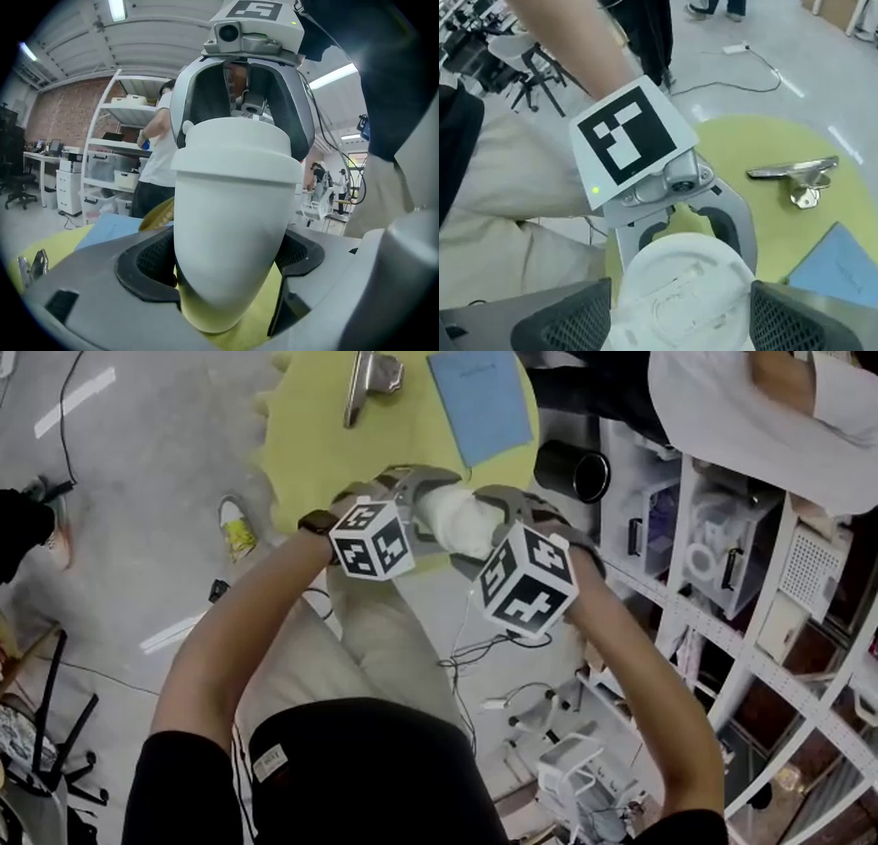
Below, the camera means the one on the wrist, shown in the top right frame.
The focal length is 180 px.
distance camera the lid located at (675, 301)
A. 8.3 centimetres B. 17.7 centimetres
A

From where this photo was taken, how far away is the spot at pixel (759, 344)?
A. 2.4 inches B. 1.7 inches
A

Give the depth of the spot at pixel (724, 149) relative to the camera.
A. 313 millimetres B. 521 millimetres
A

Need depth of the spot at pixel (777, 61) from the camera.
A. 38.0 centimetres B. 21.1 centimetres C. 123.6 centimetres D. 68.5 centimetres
C

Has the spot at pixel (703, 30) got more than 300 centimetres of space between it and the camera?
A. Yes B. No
B

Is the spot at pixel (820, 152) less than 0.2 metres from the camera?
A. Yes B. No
B

